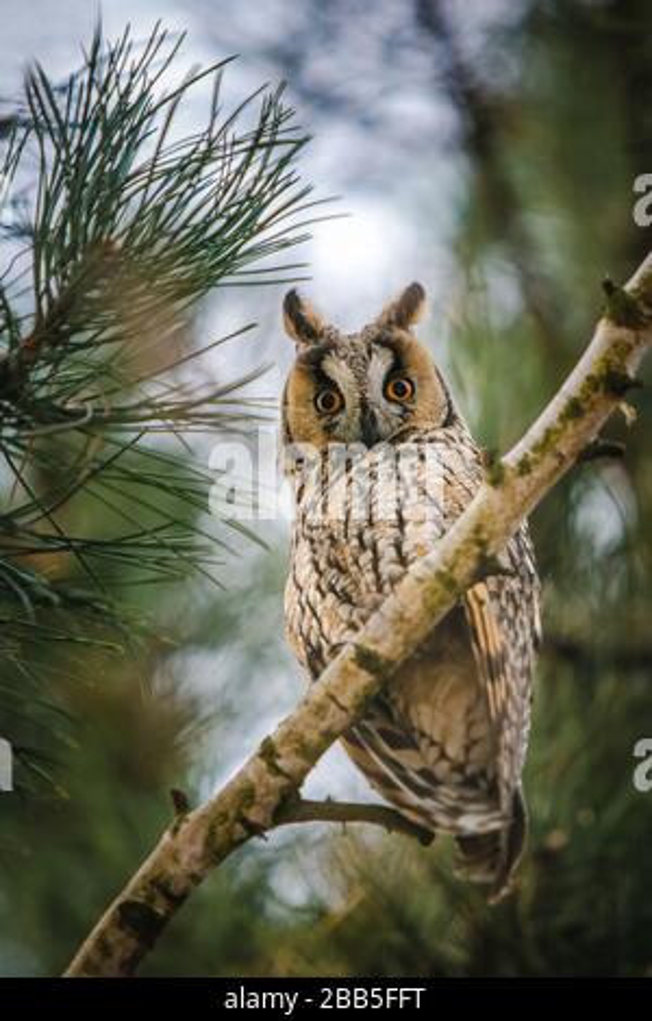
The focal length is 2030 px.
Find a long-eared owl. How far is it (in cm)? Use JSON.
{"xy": [374, 546], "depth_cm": 109.3}
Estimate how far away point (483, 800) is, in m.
1.016
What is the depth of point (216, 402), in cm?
90.4
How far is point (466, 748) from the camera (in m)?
1.047
